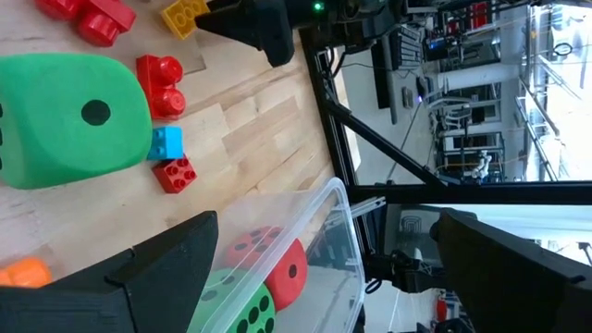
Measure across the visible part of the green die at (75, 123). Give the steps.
True span ~ 7.8 cm
Opposite edges: (75, 55), (75, 179)
Span in pixels = 179 - 55 = 124 px
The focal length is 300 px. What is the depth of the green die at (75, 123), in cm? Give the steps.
Depth = focal length * true span / span in pixels = 300 * 7.8 / 124 = 18.9 cm
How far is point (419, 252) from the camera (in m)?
2.14
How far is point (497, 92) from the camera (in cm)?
451.4
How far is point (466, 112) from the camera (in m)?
4.75
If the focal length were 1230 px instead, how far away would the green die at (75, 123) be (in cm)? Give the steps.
Depth = focal length * true span / span in pixels = 1230 * 7.8 / 124 = 77.4 cm
